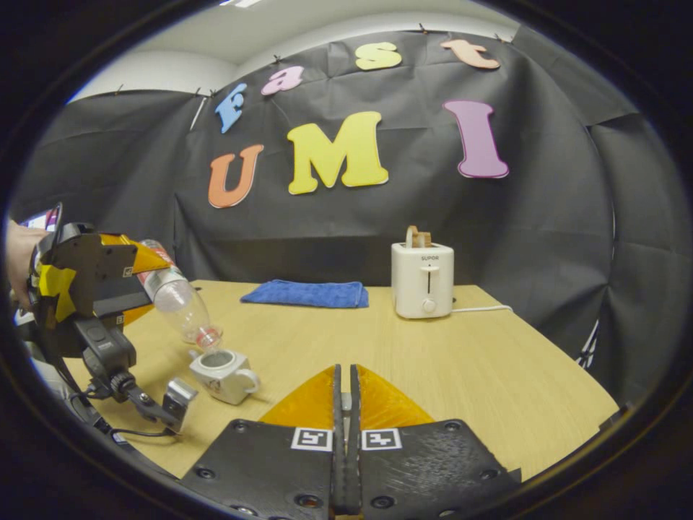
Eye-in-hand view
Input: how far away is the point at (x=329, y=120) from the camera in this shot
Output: 69cm.
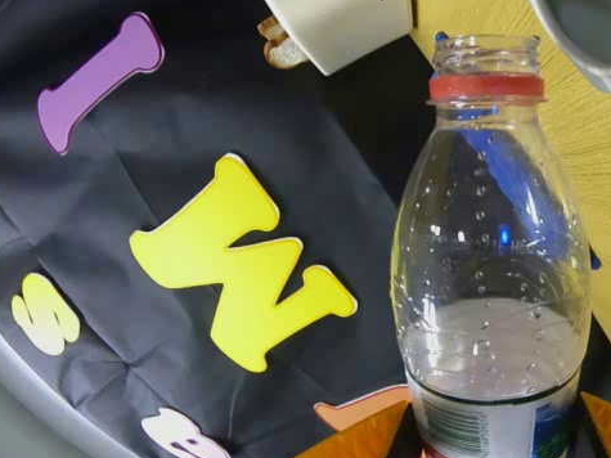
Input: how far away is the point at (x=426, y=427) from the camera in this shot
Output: 11cm.
